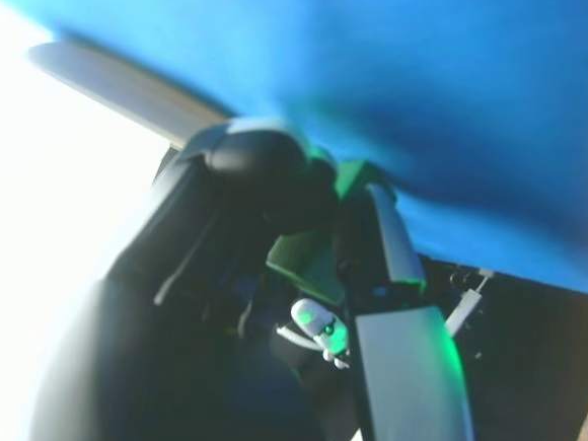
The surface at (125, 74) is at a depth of 8 in.
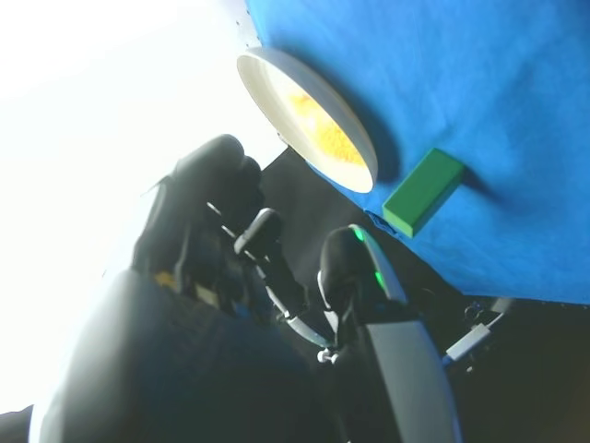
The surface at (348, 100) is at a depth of 11 in.
